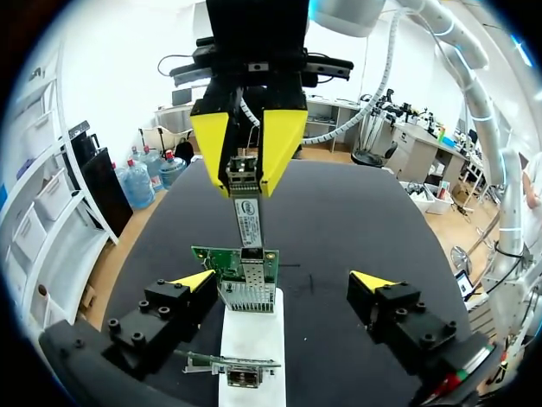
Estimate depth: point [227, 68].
roughly 11.6 cm
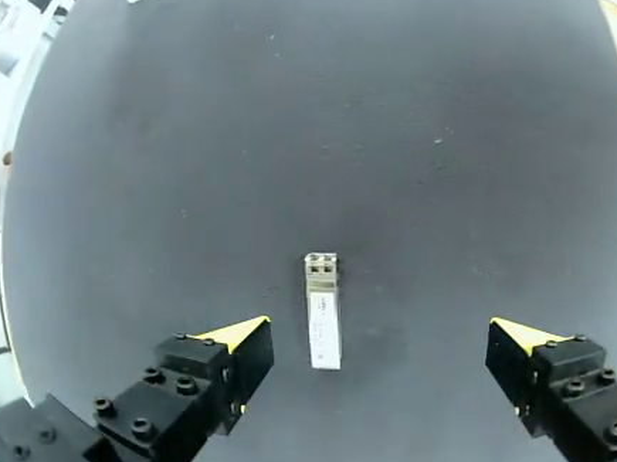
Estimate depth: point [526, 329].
roughly 7.6 cm
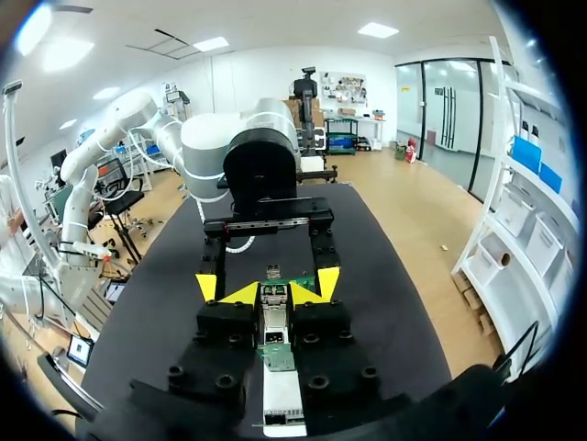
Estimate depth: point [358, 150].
roughly 370.0 cm
